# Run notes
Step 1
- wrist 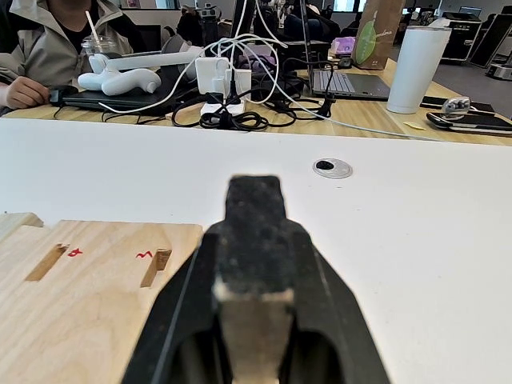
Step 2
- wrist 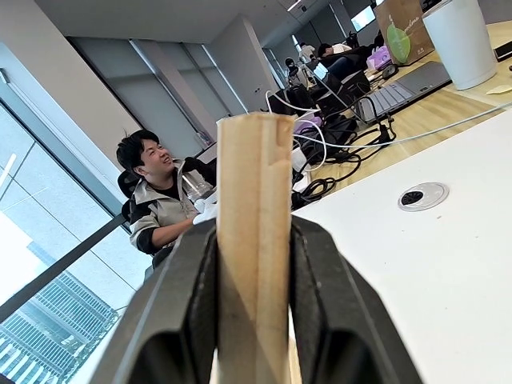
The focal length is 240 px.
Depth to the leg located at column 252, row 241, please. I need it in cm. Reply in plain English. 7.2 centimetres.
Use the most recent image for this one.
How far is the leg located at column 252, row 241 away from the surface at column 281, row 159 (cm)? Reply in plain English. Around 2.6 centimetres, point to point.
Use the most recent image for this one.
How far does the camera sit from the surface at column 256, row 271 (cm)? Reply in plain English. Depth: 7.2 centimetres.
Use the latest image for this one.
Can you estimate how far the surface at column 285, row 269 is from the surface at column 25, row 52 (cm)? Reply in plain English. Roughly 220.0 centimetres in a straight line.
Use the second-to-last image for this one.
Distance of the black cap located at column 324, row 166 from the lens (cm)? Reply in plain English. Estimated at 37.3 centimetres.
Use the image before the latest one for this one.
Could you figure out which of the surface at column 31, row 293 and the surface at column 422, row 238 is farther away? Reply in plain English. The surface at column 422, row 238 lies farther out.
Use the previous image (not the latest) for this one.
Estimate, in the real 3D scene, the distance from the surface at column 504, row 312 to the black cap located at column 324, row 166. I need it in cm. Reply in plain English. They're about 25.2 centimetres apart.
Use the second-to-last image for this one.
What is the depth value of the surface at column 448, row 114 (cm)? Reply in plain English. 56.1 centimetres, roughly.
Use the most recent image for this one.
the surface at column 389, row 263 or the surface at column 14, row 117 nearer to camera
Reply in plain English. The surface at column 389, row 263.
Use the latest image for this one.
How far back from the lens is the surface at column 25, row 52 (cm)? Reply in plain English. Somewhere near 145.1 centimetres.
